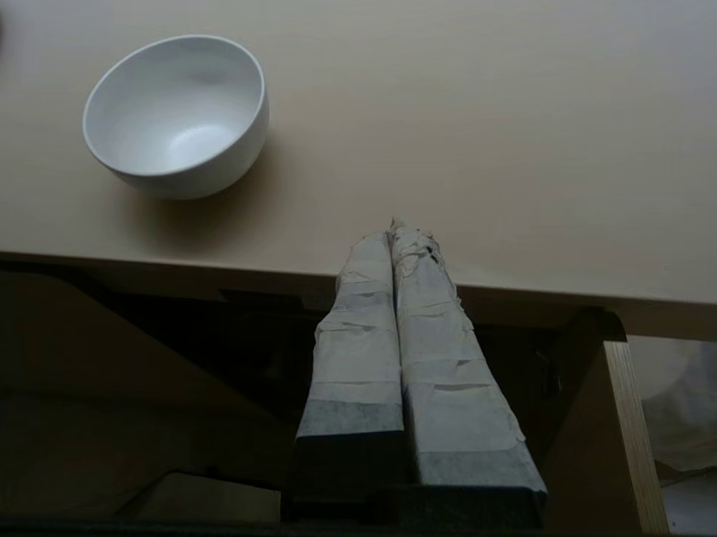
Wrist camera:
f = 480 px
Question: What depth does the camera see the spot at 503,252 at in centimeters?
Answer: about 30.3cm

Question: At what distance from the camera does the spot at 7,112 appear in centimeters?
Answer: about 38.0cm

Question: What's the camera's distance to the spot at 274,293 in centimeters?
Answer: about 34.0cm

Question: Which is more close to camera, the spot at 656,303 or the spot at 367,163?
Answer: the spot at 656,303

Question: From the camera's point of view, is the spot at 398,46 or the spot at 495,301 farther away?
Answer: the spot at 398,46

